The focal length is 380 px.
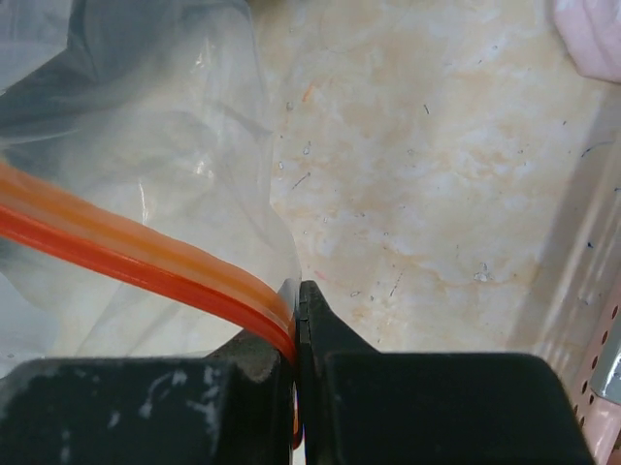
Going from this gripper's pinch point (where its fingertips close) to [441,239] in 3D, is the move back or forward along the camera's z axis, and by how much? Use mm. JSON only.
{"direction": "forward", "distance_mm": 107}

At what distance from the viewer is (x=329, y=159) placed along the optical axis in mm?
288

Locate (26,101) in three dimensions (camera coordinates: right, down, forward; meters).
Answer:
(-0.258, -0.123, 0.342)

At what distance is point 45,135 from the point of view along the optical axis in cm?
36.9

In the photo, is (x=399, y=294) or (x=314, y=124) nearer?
(x=399, y=294)

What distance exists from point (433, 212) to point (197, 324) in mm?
224

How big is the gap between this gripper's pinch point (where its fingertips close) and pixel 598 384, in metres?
0.131

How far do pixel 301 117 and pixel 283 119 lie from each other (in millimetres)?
15

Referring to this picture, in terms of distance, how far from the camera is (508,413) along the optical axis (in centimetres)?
3.1

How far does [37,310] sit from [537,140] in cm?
49.5

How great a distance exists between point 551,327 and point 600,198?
3.27 inches

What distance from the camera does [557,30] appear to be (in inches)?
9.17

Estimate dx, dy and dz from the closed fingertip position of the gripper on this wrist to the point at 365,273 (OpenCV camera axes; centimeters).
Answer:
(4.3, 0.7, 12.7)

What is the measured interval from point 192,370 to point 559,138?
0.267 m

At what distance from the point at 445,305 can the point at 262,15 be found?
0.886ft

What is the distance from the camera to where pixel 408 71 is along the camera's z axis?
0.876 feet

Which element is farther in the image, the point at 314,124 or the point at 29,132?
the point at 29,132

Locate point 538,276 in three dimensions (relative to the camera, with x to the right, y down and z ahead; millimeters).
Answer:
(142, 25, 234)

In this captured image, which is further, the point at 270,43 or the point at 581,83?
the point at 270,43

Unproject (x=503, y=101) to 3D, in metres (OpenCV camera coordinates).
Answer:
(0.125, -0.087, 0.244)

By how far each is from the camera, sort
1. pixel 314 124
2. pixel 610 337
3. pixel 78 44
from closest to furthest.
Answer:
pixel 610 337
pixel 314 124
pixel 78 44

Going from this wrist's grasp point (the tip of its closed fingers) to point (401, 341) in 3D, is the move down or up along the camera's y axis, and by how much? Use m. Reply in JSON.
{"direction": "down", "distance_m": 0.054}

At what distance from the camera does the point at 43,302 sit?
411 millimetres

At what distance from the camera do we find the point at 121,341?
1.224ft

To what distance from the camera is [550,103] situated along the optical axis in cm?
23.4

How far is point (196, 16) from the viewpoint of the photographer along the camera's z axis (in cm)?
32.8

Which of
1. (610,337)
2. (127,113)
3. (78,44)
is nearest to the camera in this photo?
(610,337)
